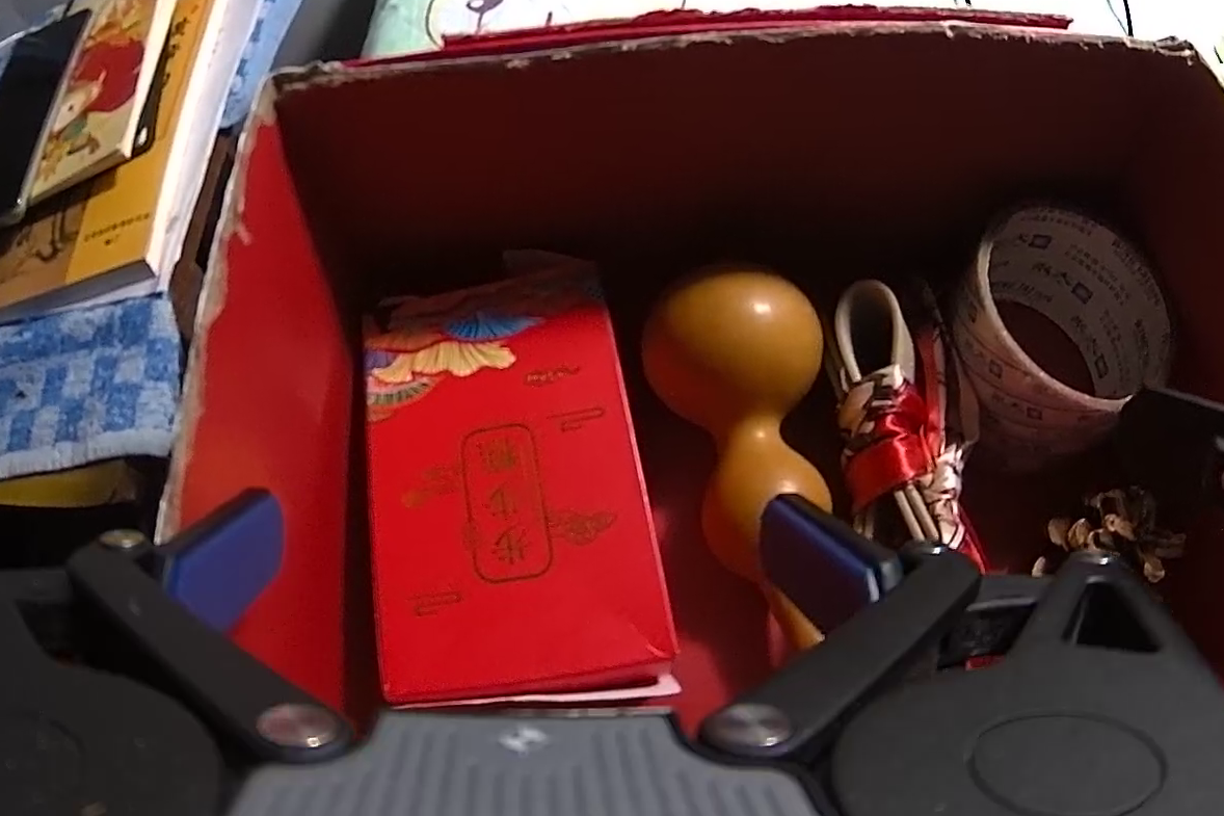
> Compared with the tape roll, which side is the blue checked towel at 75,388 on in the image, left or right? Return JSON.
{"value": "left"}
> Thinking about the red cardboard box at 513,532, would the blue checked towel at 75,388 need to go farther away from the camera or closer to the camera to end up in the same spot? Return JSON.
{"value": "closer"}
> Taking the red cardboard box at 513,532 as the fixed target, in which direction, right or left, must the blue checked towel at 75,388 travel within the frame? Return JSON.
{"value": "right"}
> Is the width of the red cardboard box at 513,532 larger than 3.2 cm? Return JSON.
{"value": true}
